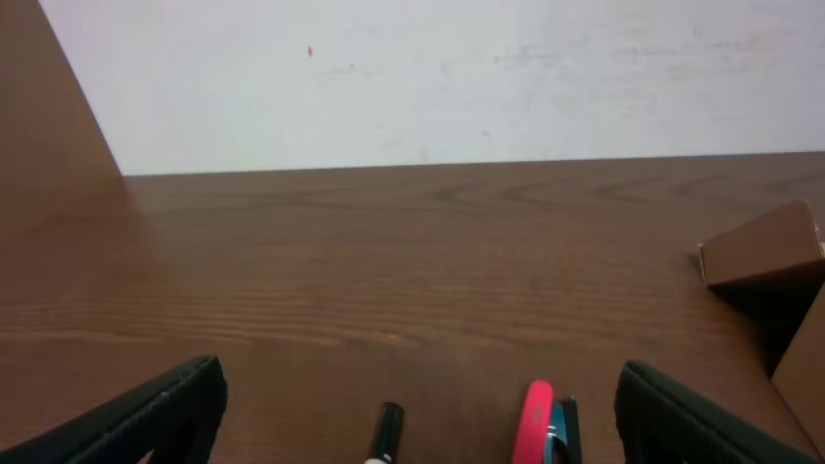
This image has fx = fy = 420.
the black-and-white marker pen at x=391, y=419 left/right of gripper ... left
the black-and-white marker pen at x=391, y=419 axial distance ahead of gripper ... 4 in
